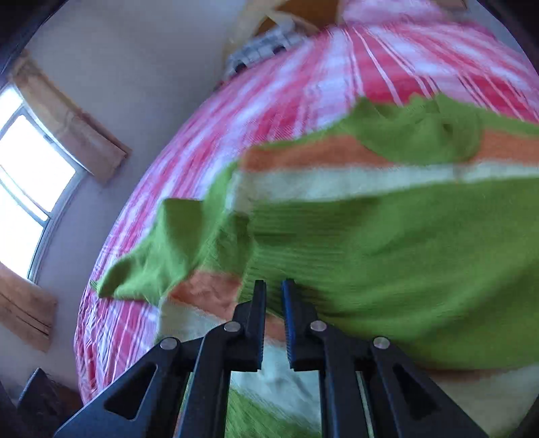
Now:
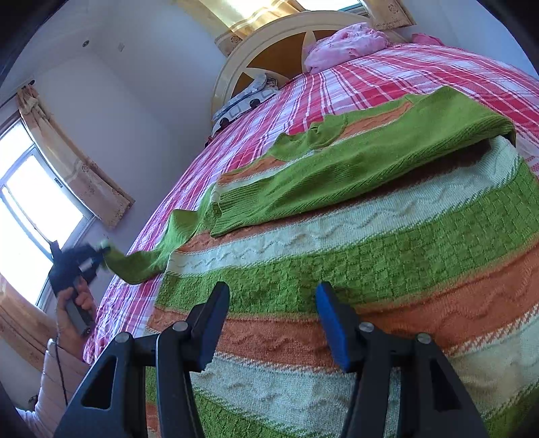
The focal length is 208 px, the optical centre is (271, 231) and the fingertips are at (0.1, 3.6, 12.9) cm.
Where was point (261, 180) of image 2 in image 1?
[347, 200]
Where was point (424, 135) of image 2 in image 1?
out of view
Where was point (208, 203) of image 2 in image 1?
[223, 204]
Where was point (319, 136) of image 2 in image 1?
[450, 134]
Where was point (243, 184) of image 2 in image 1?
[300, 191]
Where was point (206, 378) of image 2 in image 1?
out of view
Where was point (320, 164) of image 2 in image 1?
[494, 225]
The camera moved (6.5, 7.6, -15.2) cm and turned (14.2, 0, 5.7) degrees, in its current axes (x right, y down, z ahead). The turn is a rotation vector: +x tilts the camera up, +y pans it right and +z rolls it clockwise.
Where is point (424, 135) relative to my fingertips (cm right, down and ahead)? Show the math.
Same point in image 1: out of view, so can't triangulate
Depth by eye ≈ 13.5 cm
Right of the camera ≈ 13.9 cm
Down from the camera ≈ -8.7 cm
From the fingertips = (right, down, depth) - fingertips = (13.9, -8.7, 13.5) - (0.1, 3.6, 12.9) = (13.8, -12.3, 0.6) cm
Would closing now pinch that exact spot? no
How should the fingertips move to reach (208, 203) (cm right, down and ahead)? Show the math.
Same point in image 1: (223, 204)
Lens distortion: small
With the camera's turn undone = (223, 204) rotated by (-14.2, 0, -5.7) degrees = (223, 261)
Disparity in y = 261 - 203 = 58 px
Pixels from centre = 261 - 231 = 30 px
Depth = (focal length · move down - pixels from centre · move ahead) / disparity = (208 · 7.6 - 30 · (-15.2)) / 58 = (1580.8 - (-456)) / 58 = 2036.8 / 58 = 35.1 cm
Right of the camera ≈ -11.3 cm
Down from the camera ≈ -5.0 cm
From the fingertips = (right, down, depth) - fingertips = (-11.3, -5.0, 35.1) - (0.1, 3.6, 12.9) = (-11.4, -8.6, 22.2) cm
Would closing now pinch that exact spot? no
